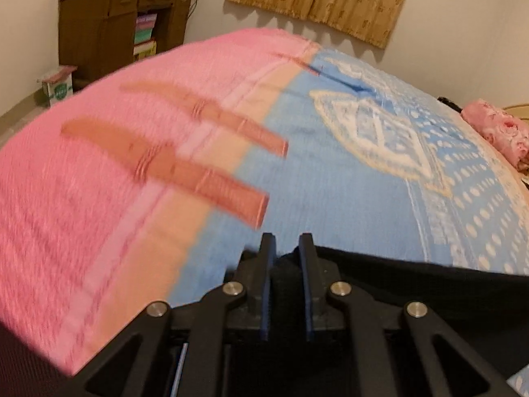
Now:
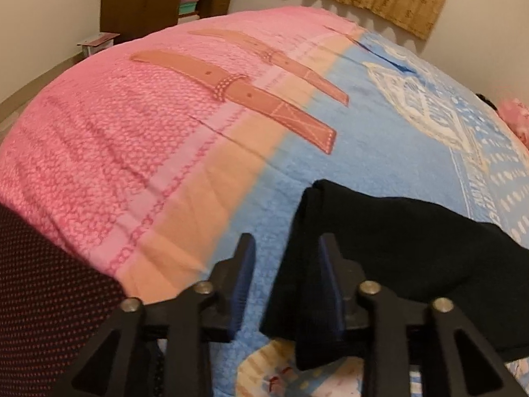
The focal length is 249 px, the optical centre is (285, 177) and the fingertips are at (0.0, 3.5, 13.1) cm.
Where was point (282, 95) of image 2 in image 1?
[209, 161]
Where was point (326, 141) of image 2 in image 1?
[256, 210]
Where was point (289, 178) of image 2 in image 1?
[213, 266]
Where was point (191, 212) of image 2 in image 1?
[123, 311]
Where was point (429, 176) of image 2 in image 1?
[379, 224]
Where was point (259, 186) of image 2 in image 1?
[182, 280]
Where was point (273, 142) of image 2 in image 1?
[197, 225]
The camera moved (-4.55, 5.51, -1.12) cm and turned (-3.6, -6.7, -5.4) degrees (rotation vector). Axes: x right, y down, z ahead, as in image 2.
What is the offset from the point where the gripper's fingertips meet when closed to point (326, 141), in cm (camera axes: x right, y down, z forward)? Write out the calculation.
Same point in image 1: (256, 210)
Lens distortion: small
Corrected for the turn = (256, 210) rotated by (3.6, 6.7, 5.4) degrees = (283, 193)
Shift in y = 193 - 141 = 52 px
Pixels from centre = 193 - 177 = 16 px
Depth = (focal length * move down - pixels from centre * move ahead) / shift = (249 * 5.51 - 16 * (-1.12)) / 52 = (1371.99 - (-17.92)) / 52 = 1389.91 / 52 = 26.7 cm
Right of the camera = (x - centre x) * depth / focal length = (326 - 285) * 26.7 / 249 = 4.4 cm
Down from the camera = (y - centre y) * depth / focal length = (141 - 177) * 26.7 / 249 = -3.9 cm
From the fingertips = (right, down, depth) - fingertips = (4.4, -3.9, 26.7) - (0.0, 3.5, 13.1) = (4.4, -7.4, 13.6) cm
Is that point where the fingertips would close? no
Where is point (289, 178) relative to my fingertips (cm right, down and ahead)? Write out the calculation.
Same point in image 1: (213, 266)
Lens distortion: too large to triangulate
Estimated depth ≈ 21.0 cm
Right of the camera = (x - centre x) * depth / focal length = (289 - 285) * 21.0 / 249 = 0.3 cm
Down from the camera = (y - centre y) * depth / focal length = (178 - 177) * 21.0 / 249 = 0.1 cm
From the fingertips = (right, down, depth) - fingertips = (0.3, 0.1, 21.0) - (0.0, 3.5, 13.1) = (0.3, -3.4, 7.9) cm
Is that point where the fingertips would close? no
